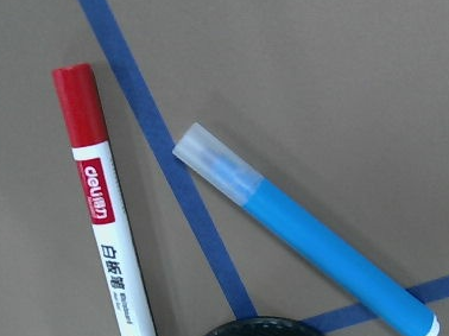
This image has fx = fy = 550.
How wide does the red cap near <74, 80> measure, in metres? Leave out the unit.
0.015
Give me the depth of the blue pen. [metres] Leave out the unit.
0.214
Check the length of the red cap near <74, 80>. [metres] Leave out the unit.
0.030
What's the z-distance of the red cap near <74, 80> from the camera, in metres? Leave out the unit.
0.209
